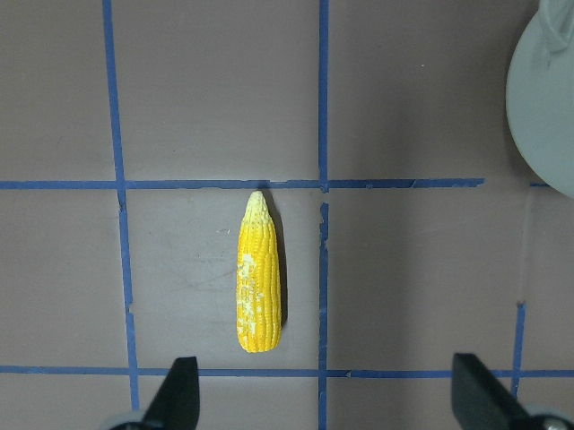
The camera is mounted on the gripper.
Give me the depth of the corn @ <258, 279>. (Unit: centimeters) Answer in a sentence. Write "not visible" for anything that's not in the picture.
I'd estimate 45.7 cm.
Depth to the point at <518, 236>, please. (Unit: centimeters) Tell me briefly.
About 48.5 cm.
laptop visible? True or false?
false
